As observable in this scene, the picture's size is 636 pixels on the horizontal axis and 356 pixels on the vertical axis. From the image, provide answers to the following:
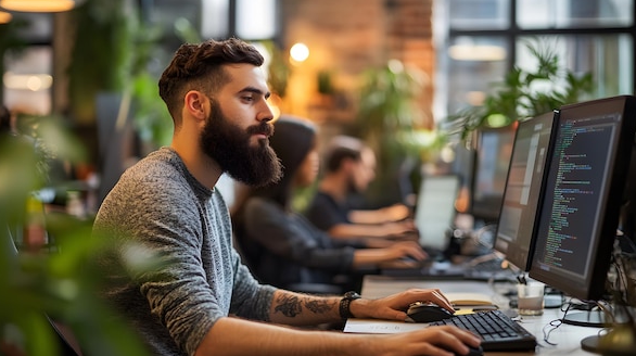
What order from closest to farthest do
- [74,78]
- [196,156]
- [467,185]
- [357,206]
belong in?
[196,156], [467,185], [357,206], [74,78]

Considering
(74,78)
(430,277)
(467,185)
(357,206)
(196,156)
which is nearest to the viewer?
(196,156)

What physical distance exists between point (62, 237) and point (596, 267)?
95 centimetres

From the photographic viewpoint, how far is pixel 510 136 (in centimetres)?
329

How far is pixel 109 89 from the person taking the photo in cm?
840

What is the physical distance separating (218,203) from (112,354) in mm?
1466

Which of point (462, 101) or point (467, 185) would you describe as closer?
point (467, 185)

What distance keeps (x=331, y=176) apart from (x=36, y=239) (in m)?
4.37

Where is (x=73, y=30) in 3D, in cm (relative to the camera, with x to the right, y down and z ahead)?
(-227, -137, 862)

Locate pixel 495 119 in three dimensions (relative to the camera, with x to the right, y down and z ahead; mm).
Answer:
(887, -290, 4660)

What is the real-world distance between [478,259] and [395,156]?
13.7ft

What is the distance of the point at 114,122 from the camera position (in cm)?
526

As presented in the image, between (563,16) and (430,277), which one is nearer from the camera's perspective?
(430,277)

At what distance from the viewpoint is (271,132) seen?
6.81ft

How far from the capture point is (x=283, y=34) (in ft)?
28.5

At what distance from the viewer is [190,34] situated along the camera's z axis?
8.38 meters

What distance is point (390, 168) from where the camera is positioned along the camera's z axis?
7673 mm

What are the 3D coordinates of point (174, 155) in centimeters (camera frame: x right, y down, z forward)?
(-30, -5, 196)

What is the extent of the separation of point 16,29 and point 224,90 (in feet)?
21.6

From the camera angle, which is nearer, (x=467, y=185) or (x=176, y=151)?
(x=176, y=151)

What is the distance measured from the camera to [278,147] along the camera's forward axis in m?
3.81

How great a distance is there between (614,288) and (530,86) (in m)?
2.03

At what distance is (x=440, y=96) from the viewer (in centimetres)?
854
